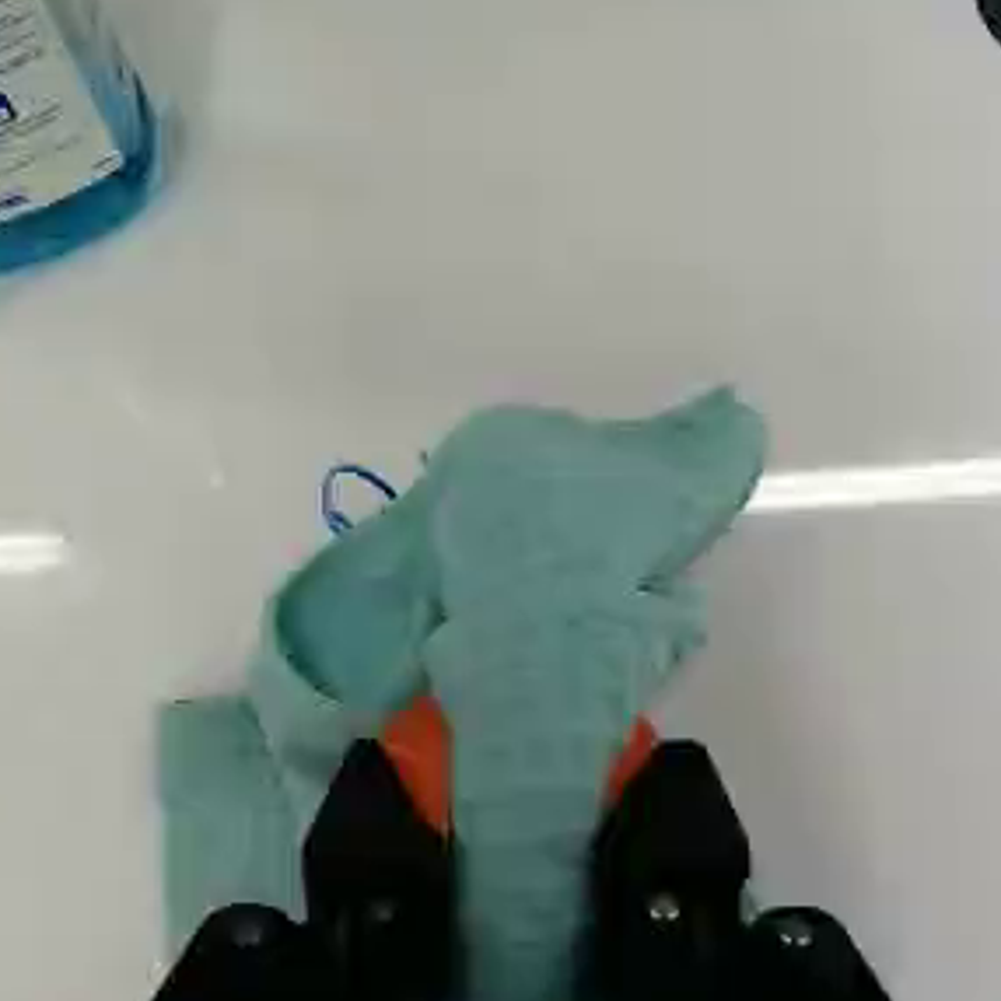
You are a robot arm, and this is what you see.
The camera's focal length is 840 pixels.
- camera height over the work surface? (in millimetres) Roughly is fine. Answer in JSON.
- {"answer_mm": 219}
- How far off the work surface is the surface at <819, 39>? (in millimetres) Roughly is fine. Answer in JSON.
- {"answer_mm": 0}
